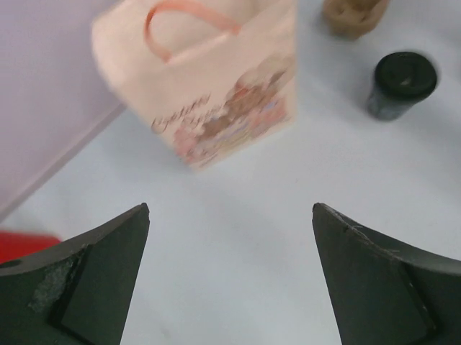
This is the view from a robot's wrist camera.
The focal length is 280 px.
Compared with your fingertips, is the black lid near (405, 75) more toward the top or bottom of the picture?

Top

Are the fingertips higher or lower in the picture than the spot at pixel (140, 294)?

Higher

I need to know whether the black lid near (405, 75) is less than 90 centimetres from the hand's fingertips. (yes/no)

Yes

